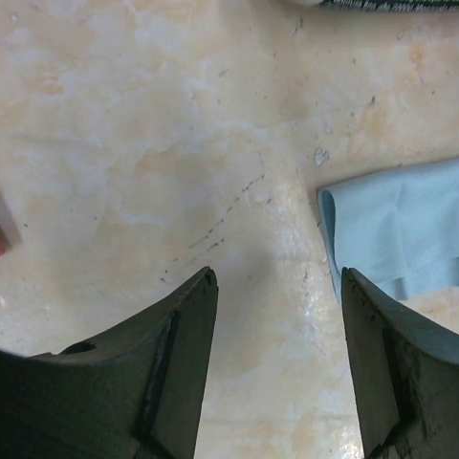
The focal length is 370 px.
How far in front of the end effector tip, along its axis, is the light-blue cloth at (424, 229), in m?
0.055 metres
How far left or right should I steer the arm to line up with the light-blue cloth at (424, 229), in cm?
8.1 centimetres to the right
